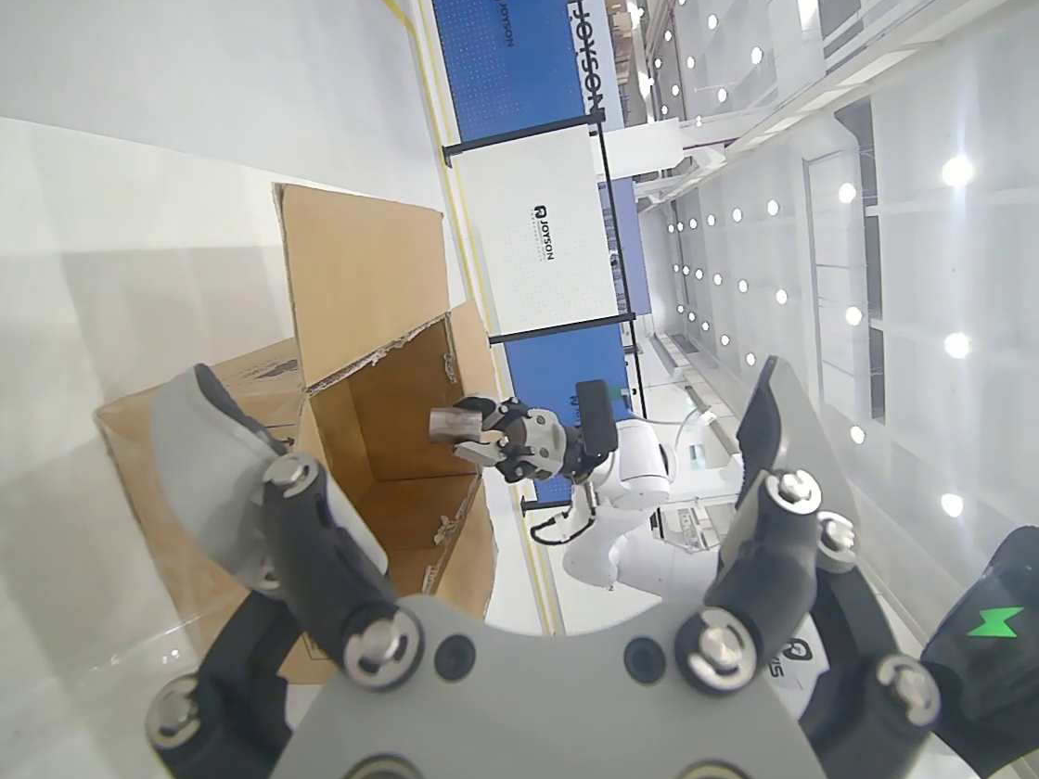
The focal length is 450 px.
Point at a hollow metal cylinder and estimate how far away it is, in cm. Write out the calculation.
Position in the image: (446, 426)
Edge pixels: (429, 425), (481, 425)
Span in the image = 481 − 429 = 52 px
True span ≈ 5.3 cm
Distance from the camera = focal length × true span / span in the image = 450 × 5.3 / 52 = 45.9 cm
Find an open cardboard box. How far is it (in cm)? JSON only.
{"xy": [365, 284], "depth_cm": 30.0}
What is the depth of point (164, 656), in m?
0.28
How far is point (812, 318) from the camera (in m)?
5.59
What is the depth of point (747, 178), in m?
6.34
